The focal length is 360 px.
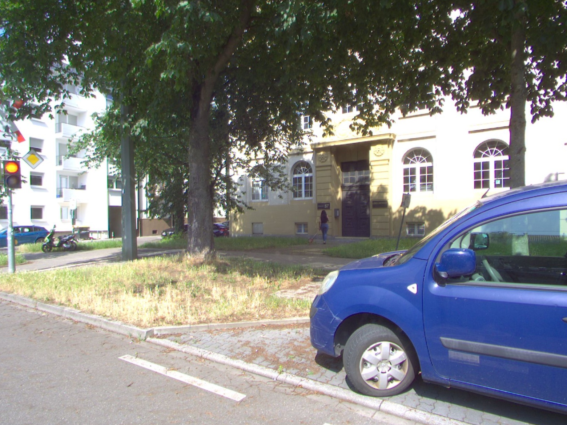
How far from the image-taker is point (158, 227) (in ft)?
124

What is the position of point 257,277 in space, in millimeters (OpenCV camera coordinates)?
(-583, 1402, 7960)

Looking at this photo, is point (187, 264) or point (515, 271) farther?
point (187, 264)

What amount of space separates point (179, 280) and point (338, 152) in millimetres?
15496

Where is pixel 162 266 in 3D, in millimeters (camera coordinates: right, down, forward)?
(-3270, 1396, 9429)

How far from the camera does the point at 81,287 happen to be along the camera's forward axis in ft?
22.4

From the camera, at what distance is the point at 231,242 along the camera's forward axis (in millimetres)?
17465

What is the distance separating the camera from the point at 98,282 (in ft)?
24.9

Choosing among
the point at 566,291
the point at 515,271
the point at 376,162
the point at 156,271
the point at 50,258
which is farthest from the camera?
the point at 376,162

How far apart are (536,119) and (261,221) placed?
17.2 metres

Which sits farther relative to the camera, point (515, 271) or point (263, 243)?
point (263, 243)

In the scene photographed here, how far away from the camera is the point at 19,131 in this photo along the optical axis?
9.68 metres

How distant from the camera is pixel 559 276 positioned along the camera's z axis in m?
3.68

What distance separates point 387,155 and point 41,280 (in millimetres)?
16494

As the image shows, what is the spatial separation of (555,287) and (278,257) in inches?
342

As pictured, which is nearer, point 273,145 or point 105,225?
point 273,145

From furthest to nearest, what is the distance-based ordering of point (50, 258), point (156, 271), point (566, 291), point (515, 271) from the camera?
point (50, 258) → point (156, 271) → point (515, 271) → point (566, 291)

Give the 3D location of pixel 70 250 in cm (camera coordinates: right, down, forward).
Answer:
(-1100, 190, 1780)

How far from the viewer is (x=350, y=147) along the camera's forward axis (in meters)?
20.8

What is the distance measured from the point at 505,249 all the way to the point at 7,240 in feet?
84.5

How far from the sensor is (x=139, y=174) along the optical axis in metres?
18.1

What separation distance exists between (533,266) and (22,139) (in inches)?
464

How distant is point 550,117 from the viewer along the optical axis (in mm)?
7765
